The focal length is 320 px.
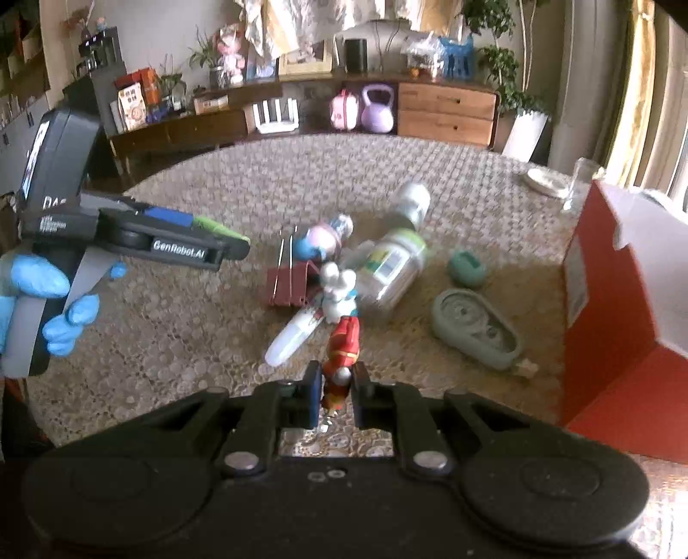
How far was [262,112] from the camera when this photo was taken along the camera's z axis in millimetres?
1643

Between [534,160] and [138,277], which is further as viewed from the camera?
[534,160]

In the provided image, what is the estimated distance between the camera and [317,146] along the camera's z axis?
1.793 ft

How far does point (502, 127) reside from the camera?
134.4 cm

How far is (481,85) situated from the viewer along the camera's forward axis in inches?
52.56

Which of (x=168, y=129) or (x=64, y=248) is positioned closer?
(x=64, y=248)

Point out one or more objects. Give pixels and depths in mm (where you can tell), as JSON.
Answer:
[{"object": "pink-and-blue toy", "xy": [323, 239], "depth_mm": 290}, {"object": "white tube", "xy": [293, 336], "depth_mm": 229}, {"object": "red binder clip", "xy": [287, 289], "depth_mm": 248}, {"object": "green lid", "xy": [408, 238], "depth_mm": 256}, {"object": "grey-green tape dispenser", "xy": [475, 329], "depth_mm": 224}, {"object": "red open box", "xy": [619, 301]}]

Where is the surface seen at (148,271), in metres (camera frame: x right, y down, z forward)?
(-0.213, -0.024, 0.314)

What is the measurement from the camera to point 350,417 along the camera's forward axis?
0.20 metres

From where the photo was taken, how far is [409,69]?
4.518 ft

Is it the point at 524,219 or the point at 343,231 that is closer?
the point at 343,231

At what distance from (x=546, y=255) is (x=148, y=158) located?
8.424 ft

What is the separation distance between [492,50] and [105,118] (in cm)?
254.7

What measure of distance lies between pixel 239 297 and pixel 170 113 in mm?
2137

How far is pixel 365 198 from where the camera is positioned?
39.5 centimetres

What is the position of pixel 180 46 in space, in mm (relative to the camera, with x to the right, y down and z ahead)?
(-1069, -1680, 1486)

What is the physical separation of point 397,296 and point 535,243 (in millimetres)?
212

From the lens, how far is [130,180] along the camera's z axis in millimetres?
1847
